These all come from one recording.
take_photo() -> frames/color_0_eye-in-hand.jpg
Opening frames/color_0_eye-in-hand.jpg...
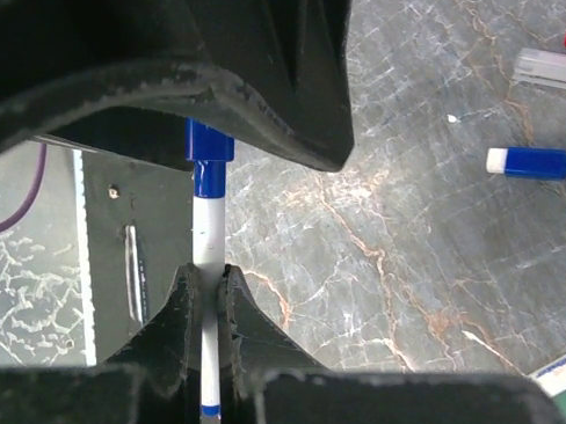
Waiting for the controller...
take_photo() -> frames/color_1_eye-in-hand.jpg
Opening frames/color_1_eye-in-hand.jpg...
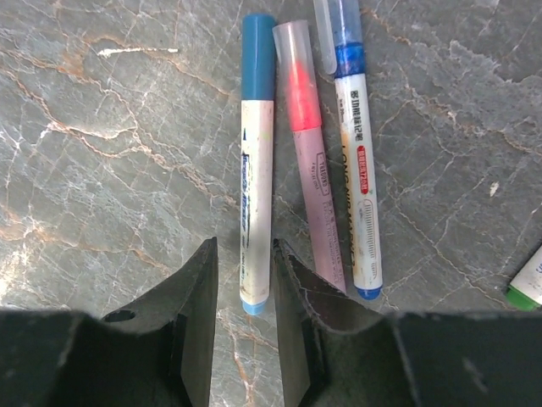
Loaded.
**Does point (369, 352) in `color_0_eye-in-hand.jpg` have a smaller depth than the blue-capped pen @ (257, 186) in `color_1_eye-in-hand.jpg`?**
no

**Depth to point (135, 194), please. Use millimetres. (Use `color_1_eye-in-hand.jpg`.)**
162 millimeters

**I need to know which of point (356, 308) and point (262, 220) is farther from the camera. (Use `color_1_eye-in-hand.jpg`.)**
point (262, 220)

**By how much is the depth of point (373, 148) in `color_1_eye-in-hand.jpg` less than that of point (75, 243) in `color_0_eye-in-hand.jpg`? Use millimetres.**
247 millimeters

